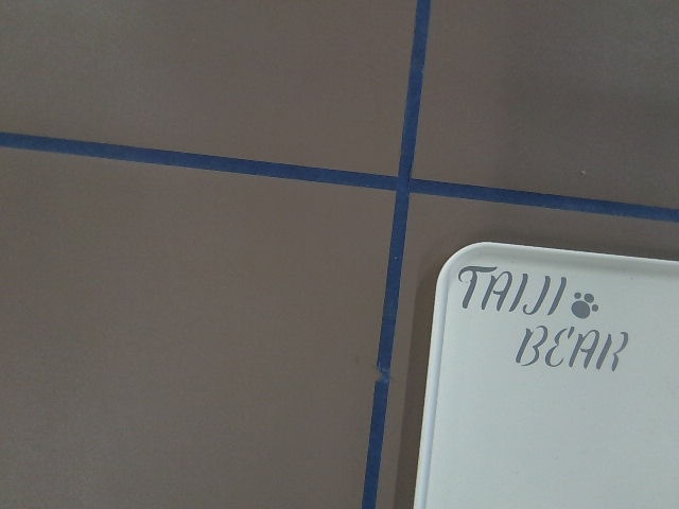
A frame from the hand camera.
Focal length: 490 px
### How far do you reckon the spot at pixel (486,129) is from the spot at pixel (101,436)?
A. 0.729 m
B. 0.345 m
C. 0.237 m
D. 0.501 m
B

### how far between the spot at pixel (644,246) and the spot at pixel (577,88)
A. 0.217 m
B. 0.070 m
C. 0.040 m
D. 0.124 m
D

### distance camera the spot at pixel (101,296)
A. 0.340 m
B. 0.173 m
C. 0.242 m
A

### Measure the straight-line distance from the spot at pixel (632,165) to the spot at pixel (337,99).
A. 0.217 m
B. 0.148 m
A

### What distance is the spot at pixel (644,246) from the camera at?
A. 0.067 m
B. 0.117 m
C. 0.356 m
D. 0.204 m
C

### What's the range from the camera to the spot at pixel (101,436)?
A. 0.343 m
B. 0.822 m
C. 0.531 m
D. 0.221 m
A

### From the viewpoint of this shot, is the spot at pixel (486,129) under 0.8 m away?
A. No
B. Yes
B

### depth from camera for the spot at pixel (577,88)
A. 0.350 m
B. 0.179 m
A

